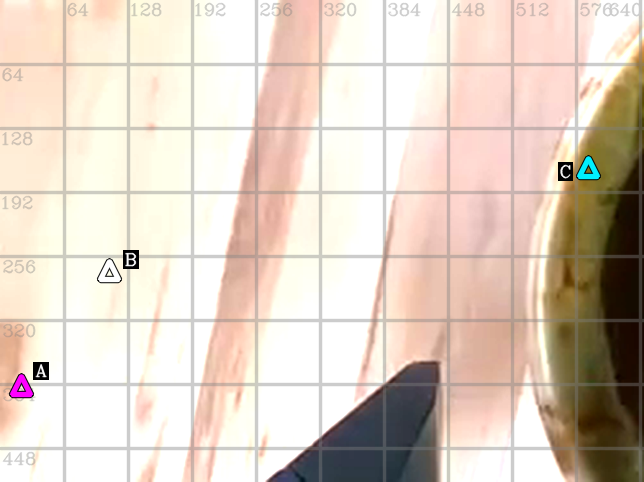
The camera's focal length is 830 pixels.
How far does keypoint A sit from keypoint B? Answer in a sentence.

I'd say 1.7 in.

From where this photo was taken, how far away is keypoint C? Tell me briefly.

About 3.9 in from the camera.

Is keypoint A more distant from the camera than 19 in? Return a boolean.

False

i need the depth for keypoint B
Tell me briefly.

10.0 in or so.

